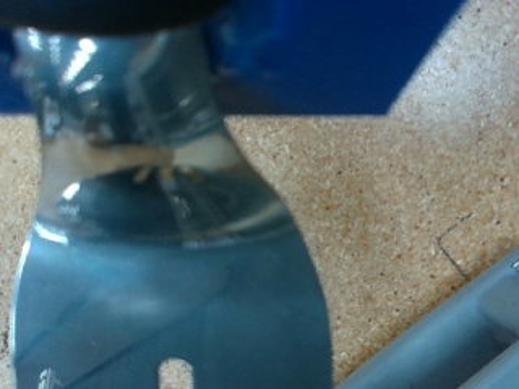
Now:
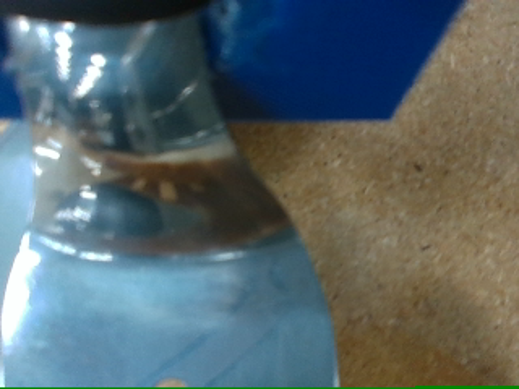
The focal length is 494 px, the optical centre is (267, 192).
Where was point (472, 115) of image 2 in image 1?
out of view
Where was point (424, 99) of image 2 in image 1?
out of view
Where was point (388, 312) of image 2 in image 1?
out of view
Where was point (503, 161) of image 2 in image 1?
out of view
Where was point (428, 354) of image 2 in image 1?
out of view
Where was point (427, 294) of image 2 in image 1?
out of view
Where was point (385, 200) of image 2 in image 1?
out of view
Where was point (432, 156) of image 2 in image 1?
out of view
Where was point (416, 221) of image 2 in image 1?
out of view
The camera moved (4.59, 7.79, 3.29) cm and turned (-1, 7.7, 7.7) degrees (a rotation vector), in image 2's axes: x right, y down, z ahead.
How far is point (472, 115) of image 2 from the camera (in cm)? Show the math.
In image 1: out of view, so can't triangulate
Estimated depth ~ 14.5 cm
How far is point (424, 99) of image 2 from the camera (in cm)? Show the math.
In image 1: out of view, so can't triangulate
Estimated depth ~ 14.5 cm
